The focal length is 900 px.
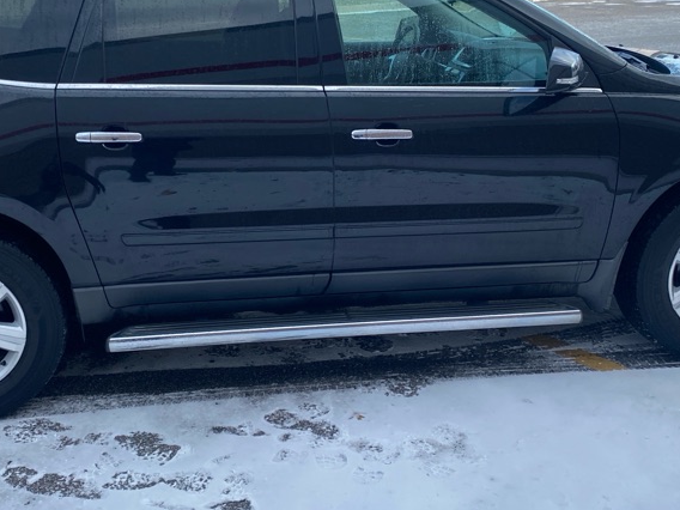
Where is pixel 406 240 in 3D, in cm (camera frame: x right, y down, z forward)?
(26, -6, 362)

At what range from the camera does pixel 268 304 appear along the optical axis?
3.64 metres

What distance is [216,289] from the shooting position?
11.6ft

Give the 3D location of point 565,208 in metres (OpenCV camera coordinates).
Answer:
(0.90, -0.19, 3.71)

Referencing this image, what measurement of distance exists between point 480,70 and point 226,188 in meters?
1.14

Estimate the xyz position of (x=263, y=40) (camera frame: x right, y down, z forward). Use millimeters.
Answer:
(-291, -823, 3412)

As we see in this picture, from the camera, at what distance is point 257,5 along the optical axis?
11.2 ft

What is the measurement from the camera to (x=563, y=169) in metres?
3.66

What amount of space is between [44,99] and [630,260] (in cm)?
249

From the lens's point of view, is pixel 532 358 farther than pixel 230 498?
Yes

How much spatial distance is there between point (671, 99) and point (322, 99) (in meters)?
1.42

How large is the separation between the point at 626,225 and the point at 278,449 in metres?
1.69

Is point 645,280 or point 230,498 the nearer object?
point 230,498

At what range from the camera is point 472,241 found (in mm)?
3690

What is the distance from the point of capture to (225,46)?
11.1ft

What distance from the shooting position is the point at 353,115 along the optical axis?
3.42m

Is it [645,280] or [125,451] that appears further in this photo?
[645,280]

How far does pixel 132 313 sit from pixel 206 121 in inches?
32.4

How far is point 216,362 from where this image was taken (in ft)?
13.2

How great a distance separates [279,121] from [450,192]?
740mm

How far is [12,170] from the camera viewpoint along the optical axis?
319 cm
